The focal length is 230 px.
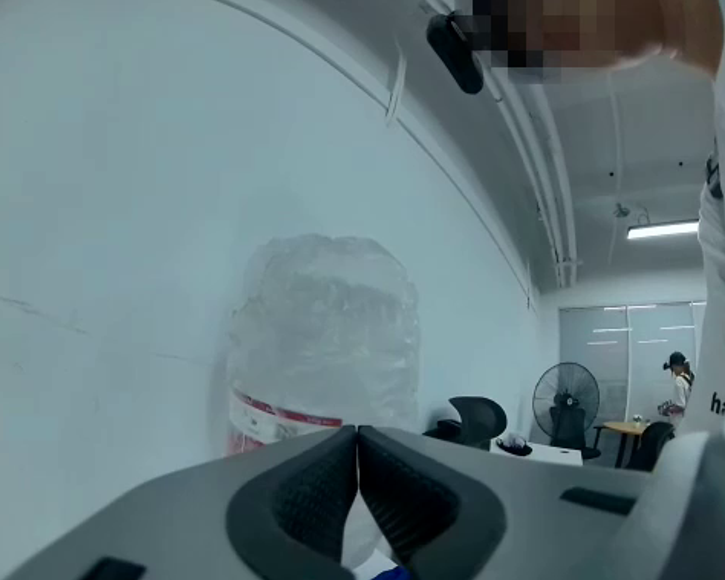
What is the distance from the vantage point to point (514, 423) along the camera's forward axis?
1.76 metres

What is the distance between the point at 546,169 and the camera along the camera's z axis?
1.39m

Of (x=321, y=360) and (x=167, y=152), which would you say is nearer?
(x=321, y=360)

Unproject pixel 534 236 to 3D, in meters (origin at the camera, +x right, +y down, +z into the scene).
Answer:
(2.273, -0.752, 2.672)

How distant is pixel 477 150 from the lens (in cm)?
150.5

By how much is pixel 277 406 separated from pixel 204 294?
0.23m

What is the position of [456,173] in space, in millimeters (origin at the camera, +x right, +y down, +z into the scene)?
(507, -635, 1155)

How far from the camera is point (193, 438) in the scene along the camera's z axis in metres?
0.26

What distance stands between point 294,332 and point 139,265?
274mm

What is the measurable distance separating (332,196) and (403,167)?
0.39 meters

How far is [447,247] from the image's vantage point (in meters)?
0.93

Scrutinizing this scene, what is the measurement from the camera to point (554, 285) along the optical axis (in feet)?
10.75

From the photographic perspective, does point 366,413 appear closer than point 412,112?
Yes

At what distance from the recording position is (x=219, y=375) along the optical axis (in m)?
0.30

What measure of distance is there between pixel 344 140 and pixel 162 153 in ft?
1.48

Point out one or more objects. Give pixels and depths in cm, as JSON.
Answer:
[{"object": "bottle", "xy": [323, 348], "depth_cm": 19.2}]

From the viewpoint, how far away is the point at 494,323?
132.1 centimetres
